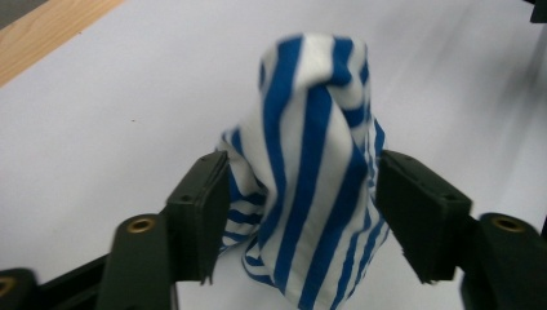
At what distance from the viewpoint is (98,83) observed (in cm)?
28.6

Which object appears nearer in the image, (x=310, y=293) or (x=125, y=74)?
(x=310, y=293)

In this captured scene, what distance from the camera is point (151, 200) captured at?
0.245 meters

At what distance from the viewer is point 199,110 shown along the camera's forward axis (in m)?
0.282

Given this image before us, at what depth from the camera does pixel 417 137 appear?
285 millimetres

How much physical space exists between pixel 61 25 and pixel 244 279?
35.7 centimetres

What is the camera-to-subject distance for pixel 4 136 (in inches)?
10.21

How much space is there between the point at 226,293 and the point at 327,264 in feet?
0.430

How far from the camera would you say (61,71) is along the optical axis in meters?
0.289

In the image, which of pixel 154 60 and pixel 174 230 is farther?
pixel 154 60

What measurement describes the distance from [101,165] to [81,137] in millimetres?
37

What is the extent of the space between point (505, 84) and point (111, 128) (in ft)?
1.402

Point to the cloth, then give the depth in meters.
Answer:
(315,175), 0.098 meters

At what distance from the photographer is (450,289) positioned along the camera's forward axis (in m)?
0.232

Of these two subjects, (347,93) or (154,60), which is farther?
(154,60)

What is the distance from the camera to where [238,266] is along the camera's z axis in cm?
22.9

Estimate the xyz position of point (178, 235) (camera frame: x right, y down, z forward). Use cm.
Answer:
(-2.3, 2.0, 6.9)

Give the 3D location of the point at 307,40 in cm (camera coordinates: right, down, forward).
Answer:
(1.1, -3.7, 9.1)
